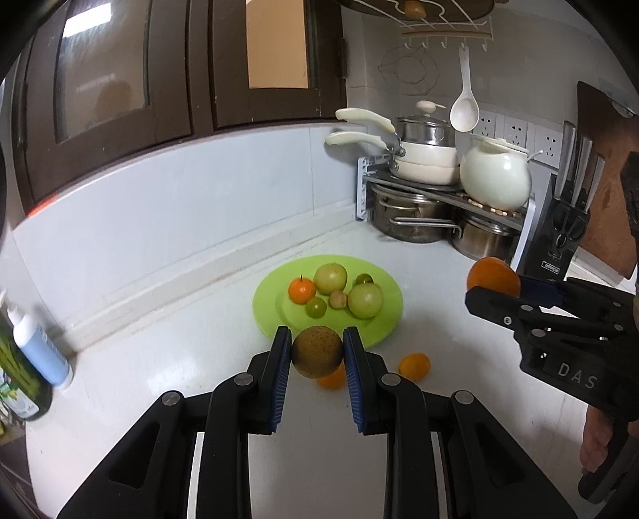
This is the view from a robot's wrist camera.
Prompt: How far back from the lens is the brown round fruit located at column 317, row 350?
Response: 4.1 inches

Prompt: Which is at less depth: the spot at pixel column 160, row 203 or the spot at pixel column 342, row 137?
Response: The spot at pixel column 160, row 203

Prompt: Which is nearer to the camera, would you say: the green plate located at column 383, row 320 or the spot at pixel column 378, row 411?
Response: The spot at pixel column 378, row 411

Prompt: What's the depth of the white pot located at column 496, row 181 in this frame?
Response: 12.6 inches

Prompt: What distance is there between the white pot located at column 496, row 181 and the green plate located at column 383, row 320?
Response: 12.3 inches

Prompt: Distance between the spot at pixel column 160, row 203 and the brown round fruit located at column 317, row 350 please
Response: 13.9 inches

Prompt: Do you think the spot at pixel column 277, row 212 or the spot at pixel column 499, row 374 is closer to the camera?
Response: The spot at pixel column 499, row 374

